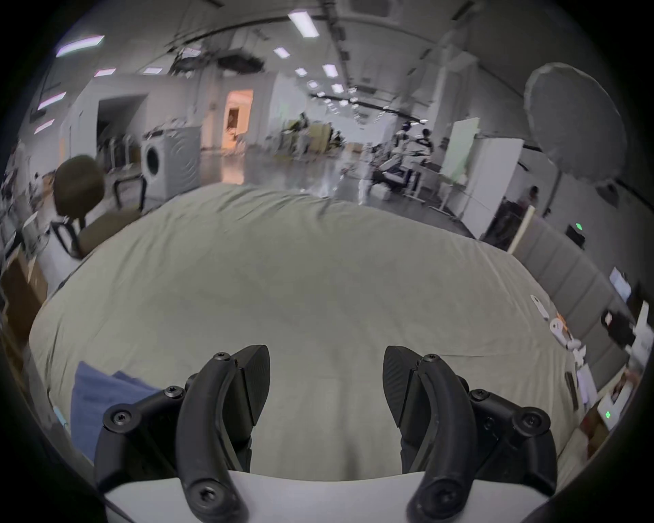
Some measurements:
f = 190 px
Less than 0.94 meters from the camera: is that where the spot at x=466, y=261 is? (yes/no)
Answer:
Yes.
Which has the lower depth value, the spot at x=443, y=121 or the spot at x=309, y=368?
Answer:
The spot at x=309, y=368.
From the camera's point of view, which is nearer: the spot at x=454, y=133 or the spot at x=247, y=116?
Answer:
The spot at x=454, y=133.
Please tell me the depth of the spot at x=245, y=251 as seen from the camera.
Answer:
0.5 meters.
How far does the spot at x=369, y=112 lie from the point of view of this shot?
Answer:
5.4 meters.
